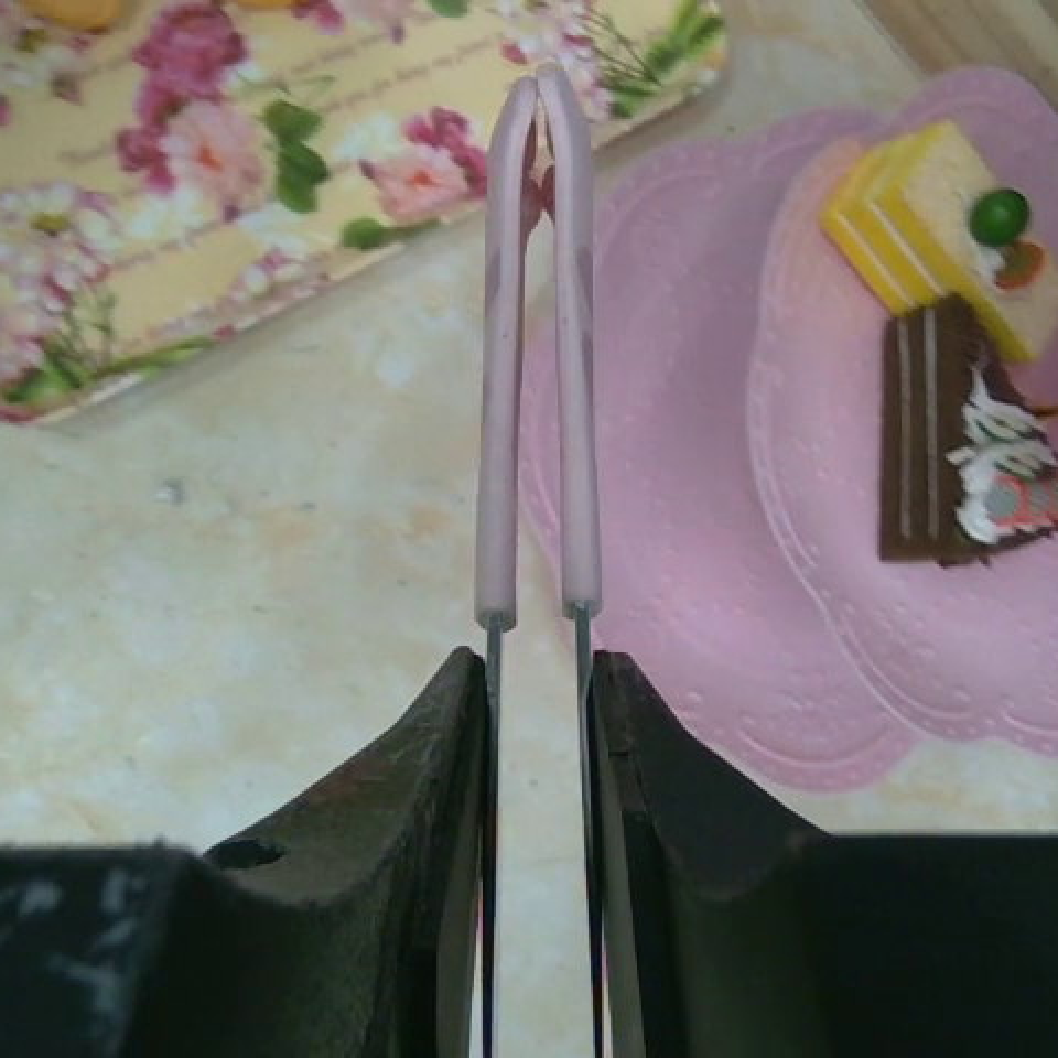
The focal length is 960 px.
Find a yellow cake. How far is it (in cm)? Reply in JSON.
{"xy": [893, 219], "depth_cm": 24.5}
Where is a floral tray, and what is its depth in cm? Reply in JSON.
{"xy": [109, 188], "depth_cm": 30.1}
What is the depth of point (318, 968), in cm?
4.7
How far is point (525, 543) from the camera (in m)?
0.352
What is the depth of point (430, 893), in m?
0.079
